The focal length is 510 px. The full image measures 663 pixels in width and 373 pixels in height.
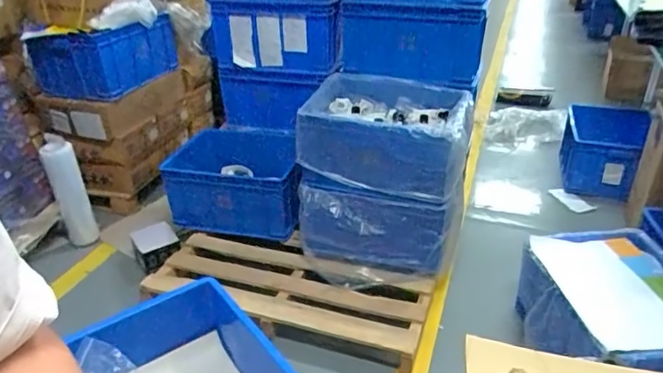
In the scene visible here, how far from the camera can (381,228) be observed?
184.2 cm

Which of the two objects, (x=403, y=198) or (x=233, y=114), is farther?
(x=233, y=114)

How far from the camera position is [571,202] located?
106.56 inches

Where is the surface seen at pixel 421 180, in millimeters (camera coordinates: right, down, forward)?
(309, -21, 1734)

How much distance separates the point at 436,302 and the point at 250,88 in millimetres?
1262

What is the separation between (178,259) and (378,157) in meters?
0.910

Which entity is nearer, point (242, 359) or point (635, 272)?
point (242, 359)

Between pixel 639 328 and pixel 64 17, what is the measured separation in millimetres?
2489

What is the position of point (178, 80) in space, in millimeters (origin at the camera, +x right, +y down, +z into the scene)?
(-836, -578, 2761)

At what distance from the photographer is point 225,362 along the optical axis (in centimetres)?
114.6

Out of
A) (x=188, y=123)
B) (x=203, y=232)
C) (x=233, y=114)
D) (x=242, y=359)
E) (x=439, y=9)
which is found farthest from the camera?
(x=188, y=123)

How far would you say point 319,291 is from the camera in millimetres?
1847

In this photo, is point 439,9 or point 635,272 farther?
point 439,9

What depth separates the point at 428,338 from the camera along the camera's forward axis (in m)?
1.720

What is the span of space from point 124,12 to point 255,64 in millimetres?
597

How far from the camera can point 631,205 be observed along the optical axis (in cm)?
251.2

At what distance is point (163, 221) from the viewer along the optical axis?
7.265ft

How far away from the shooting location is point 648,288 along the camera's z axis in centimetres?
157.4

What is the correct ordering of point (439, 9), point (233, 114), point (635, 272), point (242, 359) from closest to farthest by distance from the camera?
point (242, 359) < point (635, 272) < point (439, 9) < point (233, 114)

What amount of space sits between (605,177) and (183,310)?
231.7cm

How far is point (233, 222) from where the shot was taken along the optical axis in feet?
7.080

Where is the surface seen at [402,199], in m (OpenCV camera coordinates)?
(0.251, 0.046, 1.787)

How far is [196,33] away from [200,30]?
87 millimetres
